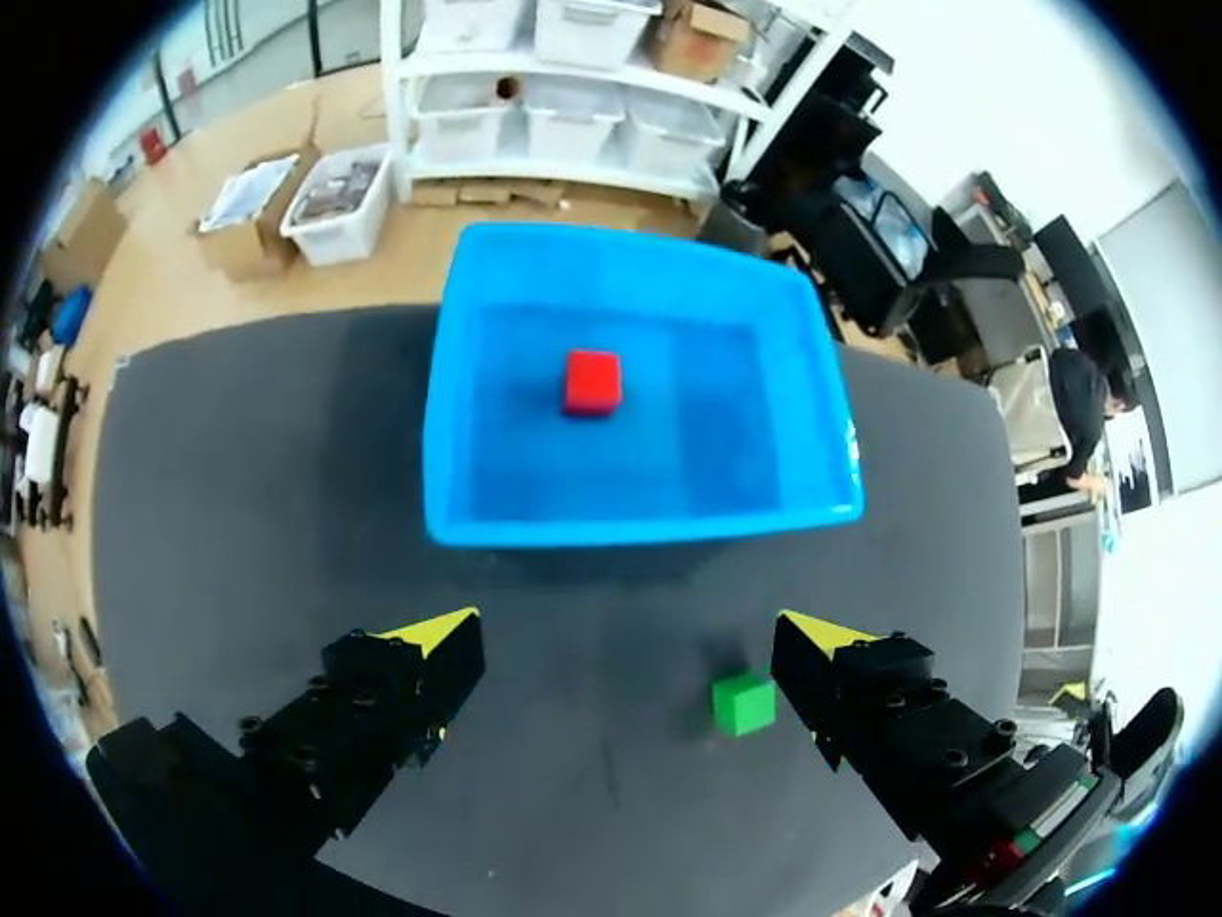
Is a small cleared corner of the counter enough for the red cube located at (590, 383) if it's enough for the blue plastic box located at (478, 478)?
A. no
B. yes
B
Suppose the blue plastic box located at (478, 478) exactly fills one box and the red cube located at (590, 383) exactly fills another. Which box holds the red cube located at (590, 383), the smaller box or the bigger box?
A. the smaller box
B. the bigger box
A
